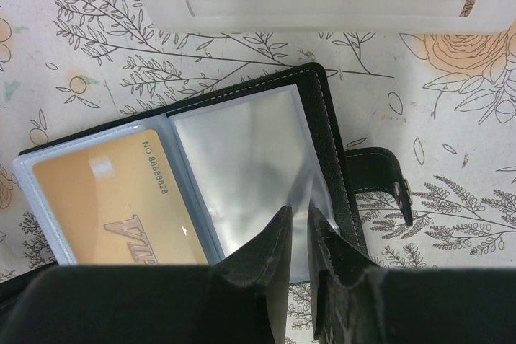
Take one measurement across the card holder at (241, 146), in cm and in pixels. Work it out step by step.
True span ≈ 16.3 cm
Edge pixels: (51, 247), (382, 149)
Span in the image = √((382 − 51)² + (247 − 149)²) = 345 px
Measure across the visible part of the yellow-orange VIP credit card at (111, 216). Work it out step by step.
True span ≈ 6.0 cm
Edge pixels: (64, 235), (178, 191)
Span in the image = √((178 − 64)² + (235 − 191)²) = 122 px
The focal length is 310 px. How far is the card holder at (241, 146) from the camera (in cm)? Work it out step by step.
Depth = focal length × true span / span in the image = 310 × 16.3 / 345 = 14.6 cm
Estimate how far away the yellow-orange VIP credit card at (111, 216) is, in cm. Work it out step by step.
Depth = focal length × true span / span in the image = 310 × 6.0 / 122 = 15.2 cm
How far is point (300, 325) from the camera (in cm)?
17.2
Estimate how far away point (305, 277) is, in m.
0.161
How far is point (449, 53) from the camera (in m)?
0.131
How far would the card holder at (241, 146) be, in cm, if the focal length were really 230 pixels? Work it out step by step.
Depth = focal length × true span / span in the image = 230 × 16.3 / 345 = 10.9 cm
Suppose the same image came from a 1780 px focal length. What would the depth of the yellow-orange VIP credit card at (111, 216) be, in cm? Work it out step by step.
Depth = focal length × true span / span in the image = 1780 × 6.0 / 122 = 87.5 cm
